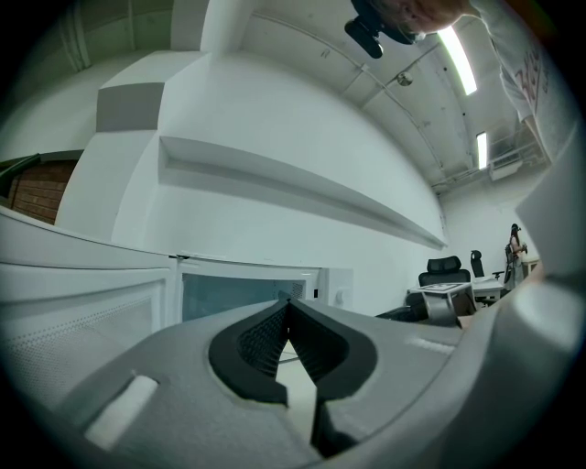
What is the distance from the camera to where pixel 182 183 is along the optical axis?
0.54 m

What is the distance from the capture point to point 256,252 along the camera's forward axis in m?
0.64

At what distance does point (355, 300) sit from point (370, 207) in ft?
2.37

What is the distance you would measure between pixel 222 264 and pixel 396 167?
6.480ft

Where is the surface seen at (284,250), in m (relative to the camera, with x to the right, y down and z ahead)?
(-0.038, 0.088, 0.701)

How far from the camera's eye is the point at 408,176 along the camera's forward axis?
5.095 ft

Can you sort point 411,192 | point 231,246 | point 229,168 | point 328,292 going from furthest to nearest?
point 411,192, point 229,168, point 231,246, point 328,292

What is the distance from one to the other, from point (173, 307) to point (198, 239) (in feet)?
1.31

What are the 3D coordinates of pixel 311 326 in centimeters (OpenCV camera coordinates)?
(1.3, 5.9, 7.7)

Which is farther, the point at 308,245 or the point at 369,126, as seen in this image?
the point at 369,126

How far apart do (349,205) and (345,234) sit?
0.799ft

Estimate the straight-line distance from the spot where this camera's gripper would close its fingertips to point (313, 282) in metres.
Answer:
0.25

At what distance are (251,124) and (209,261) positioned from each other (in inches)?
27.32

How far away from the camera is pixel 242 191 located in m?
0.66

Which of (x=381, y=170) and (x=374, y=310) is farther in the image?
(x=381, y=170)

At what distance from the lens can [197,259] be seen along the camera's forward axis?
237mm

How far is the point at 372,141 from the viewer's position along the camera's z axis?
3.908 feet

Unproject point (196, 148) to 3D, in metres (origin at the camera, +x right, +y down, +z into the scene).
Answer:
(-0.429, -0.381, 0.493)

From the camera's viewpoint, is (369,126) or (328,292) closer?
(328,292)

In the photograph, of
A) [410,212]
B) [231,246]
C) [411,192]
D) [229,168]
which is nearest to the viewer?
[231,246]

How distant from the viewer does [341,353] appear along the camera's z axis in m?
0.05

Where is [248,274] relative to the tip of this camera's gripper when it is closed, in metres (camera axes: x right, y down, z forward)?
(-0.099, 0.033, 0.168)

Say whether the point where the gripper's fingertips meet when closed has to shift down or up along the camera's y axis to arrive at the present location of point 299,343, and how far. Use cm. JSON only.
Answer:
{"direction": "down", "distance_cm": 2.9}

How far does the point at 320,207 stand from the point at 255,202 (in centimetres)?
41.6

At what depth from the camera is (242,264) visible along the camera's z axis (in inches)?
10.87

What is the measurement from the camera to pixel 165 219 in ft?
1.57

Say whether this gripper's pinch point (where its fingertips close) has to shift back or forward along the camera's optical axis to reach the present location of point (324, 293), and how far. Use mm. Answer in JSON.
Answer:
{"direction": "forward", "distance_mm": 220}
